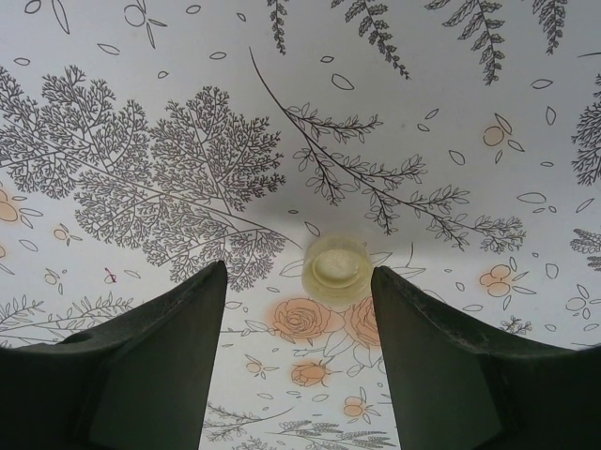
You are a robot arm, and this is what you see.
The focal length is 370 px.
> Which is more close to camera, pixel <262, 333> or pixel <401, 61>?
pixel <401, 61>
> So how far away from us is the pale round cap @ <337, 267> in this picture? Roughly is fine.
164 mm
> In the actual world, the pale round cap @ <337, 267> is how far from pixel <53, 93>? Roughly is fine.
131 mm
> What depth does the camera see pixel <263, 101> at? Roughly is fine.
133 mm
